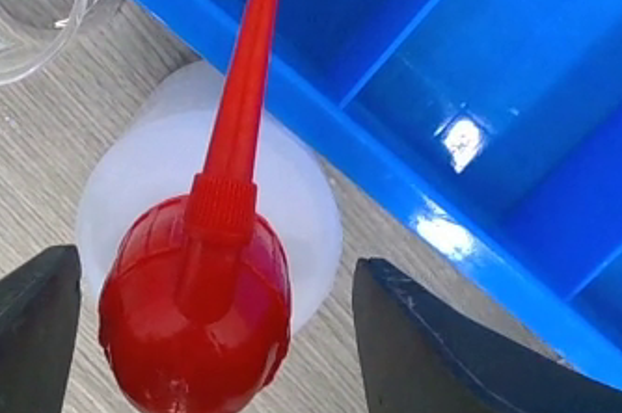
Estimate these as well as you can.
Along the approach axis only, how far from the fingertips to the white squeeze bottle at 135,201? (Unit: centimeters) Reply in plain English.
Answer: For the fingertips to be even with the white squeeze bottle at 135,201, the arm must advance 0.9 centimetres.
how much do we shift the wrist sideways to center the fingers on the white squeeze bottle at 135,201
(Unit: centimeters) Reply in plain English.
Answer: The sideways correction needed to align the end effector with the white squeeze bottle at 135,201 is 1.6 centimetres to the left.
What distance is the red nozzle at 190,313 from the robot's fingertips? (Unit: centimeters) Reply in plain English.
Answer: The distance from the fingertips to the red nozzle at 190,313 is 3.9 centimetres.
